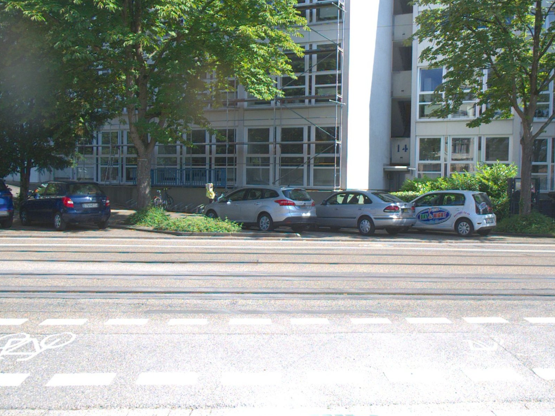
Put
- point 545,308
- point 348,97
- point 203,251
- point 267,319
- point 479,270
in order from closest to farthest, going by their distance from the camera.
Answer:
1. point 267,319
2. point 545,308
3. point 479,270
4. point 203,251
5. point 348,97

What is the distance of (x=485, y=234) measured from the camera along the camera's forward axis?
19.0 meters

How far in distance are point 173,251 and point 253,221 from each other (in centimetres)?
583

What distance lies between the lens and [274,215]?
17833mm

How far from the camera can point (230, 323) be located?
21.7 ft

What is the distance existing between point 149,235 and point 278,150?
11901 mm

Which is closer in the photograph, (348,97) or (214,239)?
(214,239)

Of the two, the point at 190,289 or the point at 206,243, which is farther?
the point at 206,243

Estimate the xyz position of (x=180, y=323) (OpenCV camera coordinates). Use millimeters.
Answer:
(-1112, 1263, 6540)

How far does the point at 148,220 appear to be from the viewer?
62.8 ft

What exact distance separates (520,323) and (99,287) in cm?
576

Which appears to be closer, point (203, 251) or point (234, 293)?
point (234, 293)

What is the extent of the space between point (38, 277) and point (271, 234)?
8.35 metres

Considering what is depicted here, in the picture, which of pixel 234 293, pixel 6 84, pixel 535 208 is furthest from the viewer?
pixel 535 208

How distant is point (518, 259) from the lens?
11.9 m

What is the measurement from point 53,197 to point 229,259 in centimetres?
883

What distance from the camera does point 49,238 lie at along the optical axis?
53.0 feet

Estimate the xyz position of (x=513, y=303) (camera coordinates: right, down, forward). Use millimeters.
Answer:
(3202, 1232, 7528)

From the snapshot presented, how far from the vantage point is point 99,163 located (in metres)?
32.5

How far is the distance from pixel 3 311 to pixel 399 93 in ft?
94.6

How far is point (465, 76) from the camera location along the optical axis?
767 inches

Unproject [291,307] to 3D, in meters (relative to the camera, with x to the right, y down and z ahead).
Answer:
(0.18, 1.23, 7.32)

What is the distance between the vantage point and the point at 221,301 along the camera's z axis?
299 inches
